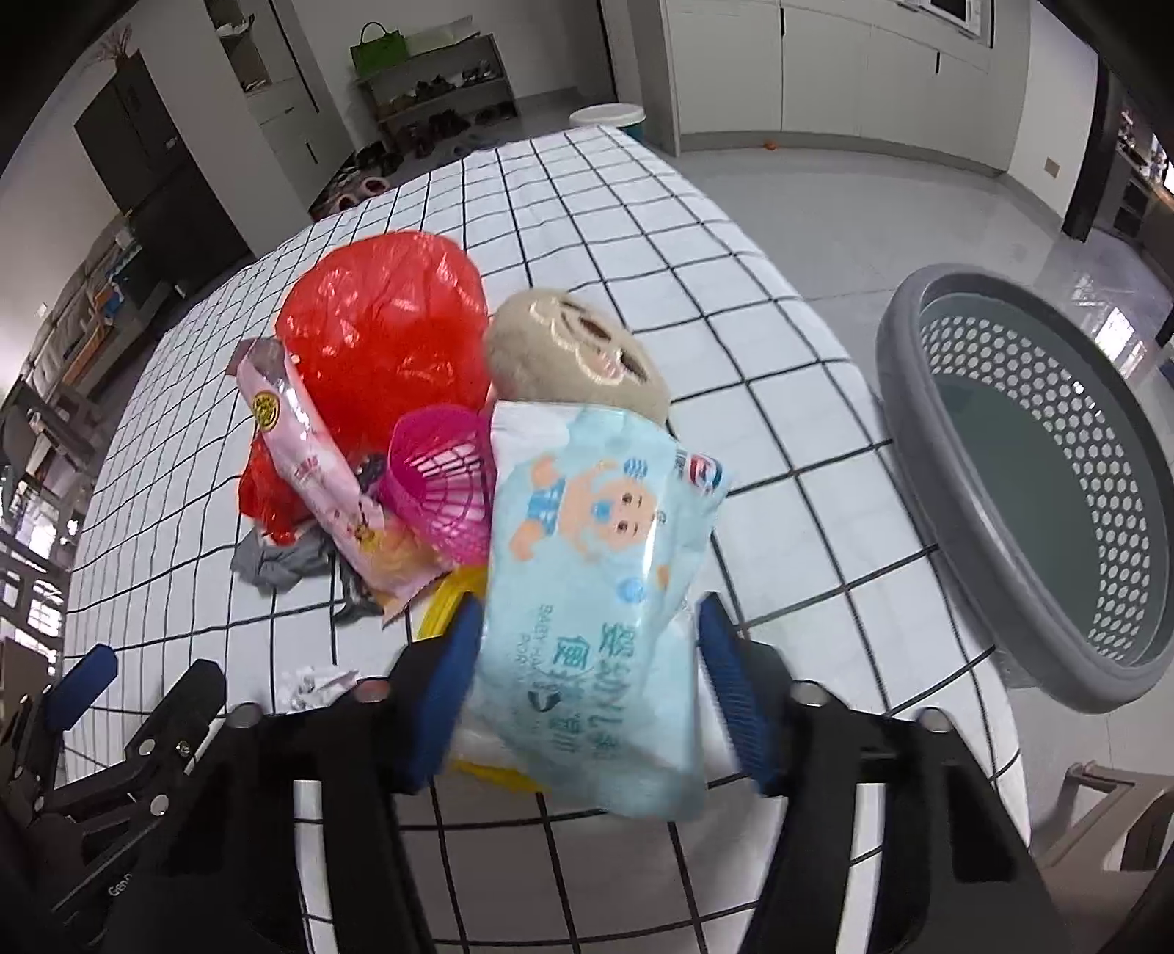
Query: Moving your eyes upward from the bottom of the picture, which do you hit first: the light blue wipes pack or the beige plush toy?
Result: the light blue wipes pack
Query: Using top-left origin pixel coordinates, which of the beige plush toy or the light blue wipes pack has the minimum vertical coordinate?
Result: the beige plush toy
